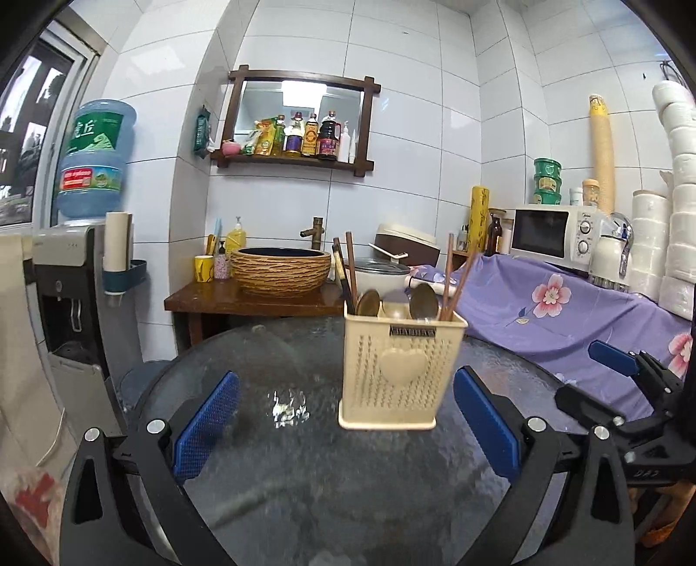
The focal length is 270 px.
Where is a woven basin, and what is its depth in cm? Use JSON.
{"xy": [279, 272], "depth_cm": 83.7}
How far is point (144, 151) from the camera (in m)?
0.64
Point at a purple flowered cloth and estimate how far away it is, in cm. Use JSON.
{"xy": [527, 307], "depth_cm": 81.5}
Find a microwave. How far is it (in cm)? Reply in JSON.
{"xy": [561, 236], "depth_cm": 77.4}
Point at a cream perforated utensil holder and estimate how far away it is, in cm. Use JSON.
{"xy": [397, 362], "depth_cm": 29.3}
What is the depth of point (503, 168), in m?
1.17
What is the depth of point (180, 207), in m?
0.81
